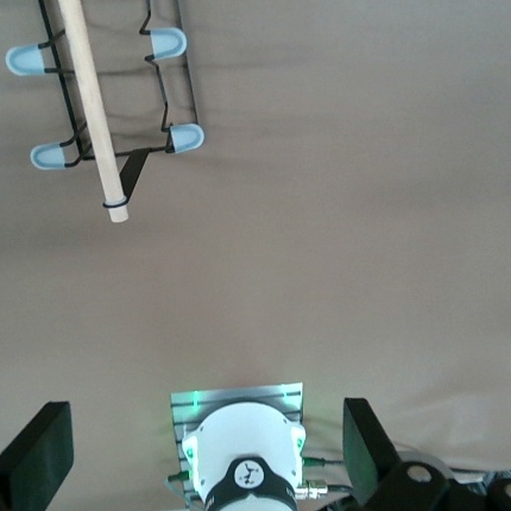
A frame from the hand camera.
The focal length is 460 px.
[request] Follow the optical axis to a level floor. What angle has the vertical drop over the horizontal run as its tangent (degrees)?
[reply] 62°
